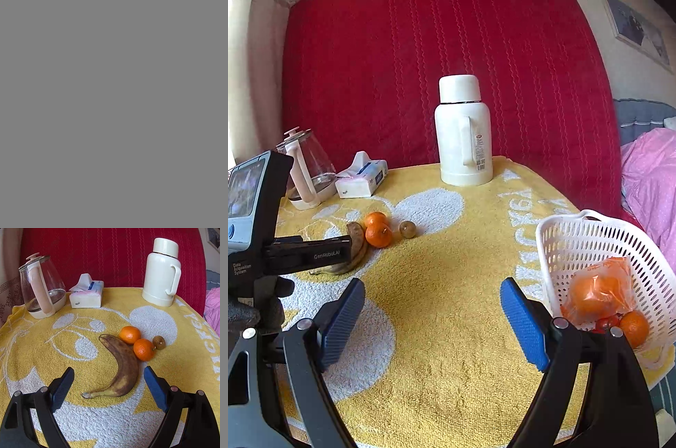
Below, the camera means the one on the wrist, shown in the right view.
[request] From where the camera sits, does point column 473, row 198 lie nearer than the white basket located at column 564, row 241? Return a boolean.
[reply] False
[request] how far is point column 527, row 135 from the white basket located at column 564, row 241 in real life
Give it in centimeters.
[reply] 74.8 cm.
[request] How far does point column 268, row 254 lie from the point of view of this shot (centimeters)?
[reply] 10.8 cm.
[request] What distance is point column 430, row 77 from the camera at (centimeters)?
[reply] 74.1 cm.
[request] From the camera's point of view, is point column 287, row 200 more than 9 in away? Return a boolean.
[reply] True
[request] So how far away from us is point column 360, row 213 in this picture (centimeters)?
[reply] 37.9 cm.
